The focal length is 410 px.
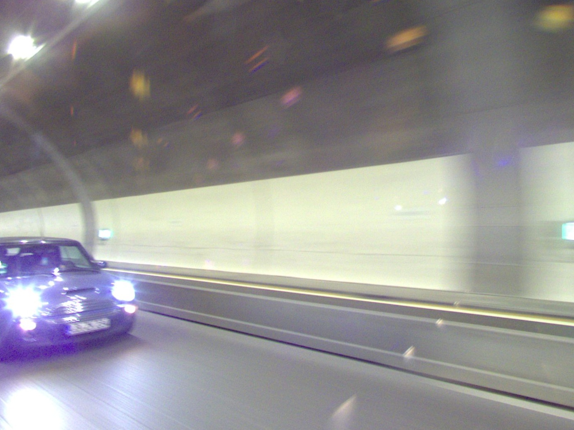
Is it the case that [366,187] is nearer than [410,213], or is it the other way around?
[410,213]

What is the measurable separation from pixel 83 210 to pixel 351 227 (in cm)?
1676

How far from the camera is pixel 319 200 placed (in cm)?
1177

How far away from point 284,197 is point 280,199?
18 centimetres

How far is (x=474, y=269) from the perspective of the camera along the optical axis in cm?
888

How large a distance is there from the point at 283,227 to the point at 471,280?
5713 millimetres

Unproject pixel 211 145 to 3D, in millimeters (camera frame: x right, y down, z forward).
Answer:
(-2491, -2244, 13743)

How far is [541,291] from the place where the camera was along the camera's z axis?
26.1ft

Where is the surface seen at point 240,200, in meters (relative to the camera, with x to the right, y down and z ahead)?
(-1.54, -0.48, 13.93)

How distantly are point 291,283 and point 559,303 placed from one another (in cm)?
582

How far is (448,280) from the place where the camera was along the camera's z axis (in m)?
9.16

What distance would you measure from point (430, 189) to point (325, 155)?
2.96m

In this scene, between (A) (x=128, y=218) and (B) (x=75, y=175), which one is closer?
(A) (x=128, y=218)

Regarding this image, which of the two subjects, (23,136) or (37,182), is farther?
(37,182)

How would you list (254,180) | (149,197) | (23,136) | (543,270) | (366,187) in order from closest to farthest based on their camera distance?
(543,270) < (366,187) < (254,180) < (149,197) < (23,136)

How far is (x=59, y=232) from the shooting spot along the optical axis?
976 inches

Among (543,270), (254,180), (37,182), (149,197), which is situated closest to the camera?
(543,270)

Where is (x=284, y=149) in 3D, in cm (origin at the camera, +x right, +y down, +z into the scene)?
(-9, -183, 1199)

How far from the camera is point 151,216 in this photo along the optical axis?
58.4 ft

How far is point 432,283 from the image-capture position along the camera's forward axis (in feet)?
30.8

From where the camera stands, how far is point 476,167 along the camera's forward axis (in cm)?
888

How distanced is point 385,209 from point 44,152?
18.4 metres

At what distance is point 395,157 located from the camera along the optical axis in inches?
393
